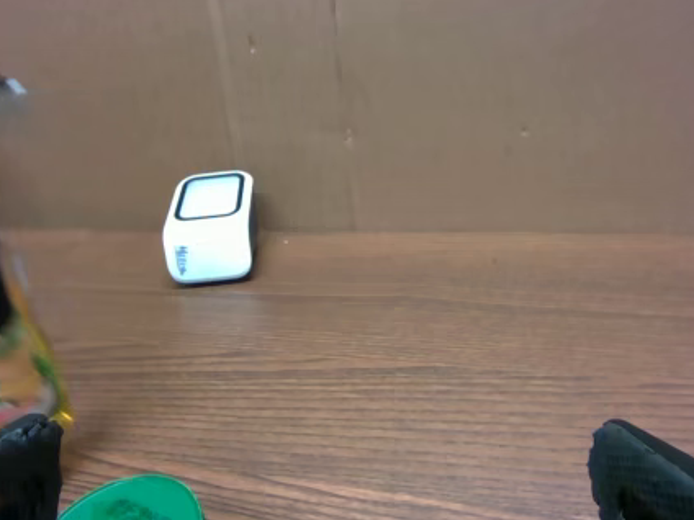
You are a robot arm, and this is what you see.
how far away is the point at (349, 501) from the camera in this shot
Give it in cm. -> 30.6 centimeters
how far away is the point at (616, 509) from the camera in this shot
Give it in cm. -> 8.8 centimeters
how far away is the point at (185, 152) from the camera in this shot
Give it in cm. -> 66.8 centimeters
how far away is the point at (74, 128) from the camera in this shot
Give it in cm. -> 69.6 centimeters
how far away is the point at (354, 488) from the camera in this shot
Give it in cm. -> 31.3 centimeters
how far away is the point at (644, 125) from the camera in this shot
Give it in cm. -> 52.6 centimeters
